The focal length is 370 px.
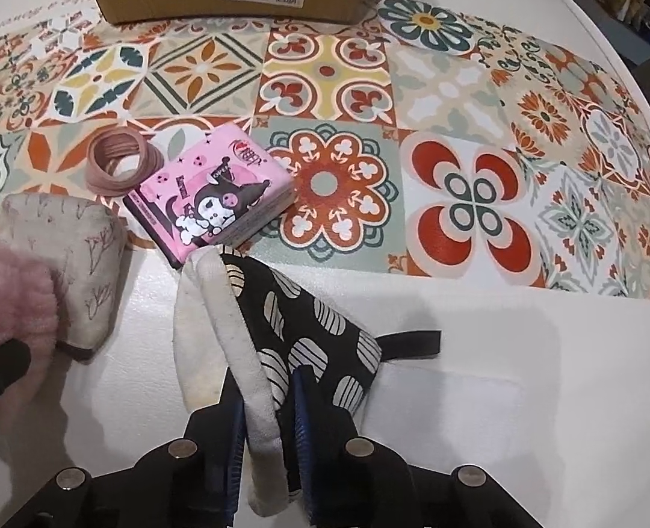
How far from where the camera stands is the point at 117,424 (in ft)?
0.477

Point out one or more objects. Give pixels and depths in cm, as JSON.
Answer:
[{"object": "folded pot holder", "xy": [311, 329], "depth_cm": 13.2}]

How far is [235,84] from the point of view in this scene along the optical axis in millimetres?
225

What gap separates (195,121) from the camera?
21.1cm

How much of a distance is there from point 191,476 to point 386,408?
0.113 meters

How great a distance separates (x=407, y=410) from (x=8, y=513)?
230mm

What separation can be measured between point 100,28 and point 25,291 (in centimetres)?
28.4

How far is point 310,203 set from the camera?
0.642 ft

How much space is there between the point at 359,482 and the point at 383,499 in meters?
0.010

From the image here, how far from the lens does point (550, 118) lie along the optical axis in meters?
0.247

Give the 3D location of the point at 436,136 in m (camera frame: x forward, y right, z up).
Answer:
(0.222, 0.073, 0.081)

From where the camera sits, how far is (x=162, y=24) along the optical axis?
0.828ft

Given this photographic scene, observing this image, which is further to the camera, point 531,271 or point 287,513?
point 531,271

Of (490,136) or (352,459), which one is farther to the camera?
(490,136)

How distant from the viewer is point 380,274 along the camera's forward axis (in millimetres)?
185

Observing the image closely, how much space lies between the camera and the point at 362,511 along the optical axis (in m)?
0.064

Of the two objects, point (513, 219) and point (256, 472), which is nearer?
point (256, 472)

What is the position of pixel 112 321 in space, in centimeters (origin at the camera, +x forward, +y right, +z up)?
(16.3, -10.6, -2.8)
